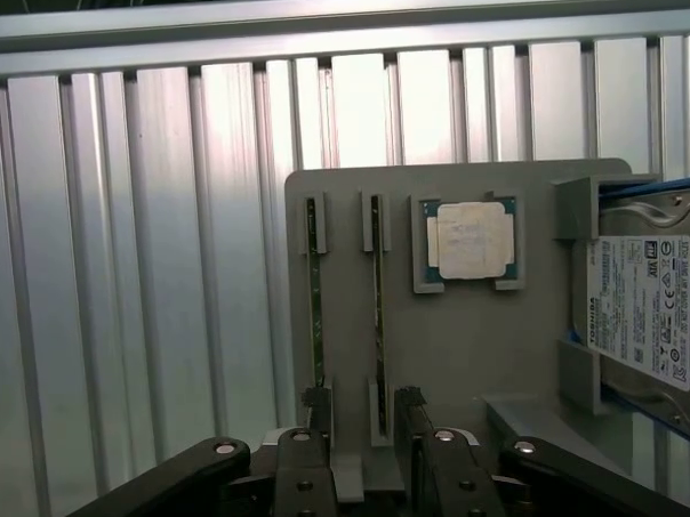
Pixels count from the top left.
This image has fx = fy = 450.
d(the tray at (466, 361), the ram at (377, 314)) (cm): 6
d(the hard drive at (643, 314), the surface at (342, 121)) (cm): 19
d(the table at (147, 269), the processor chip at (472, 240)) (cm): 20
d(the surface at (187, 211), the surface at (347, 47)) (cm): 14
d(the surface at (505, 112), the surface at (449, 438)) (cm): 23
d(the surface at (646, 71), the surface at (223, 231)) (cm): 28
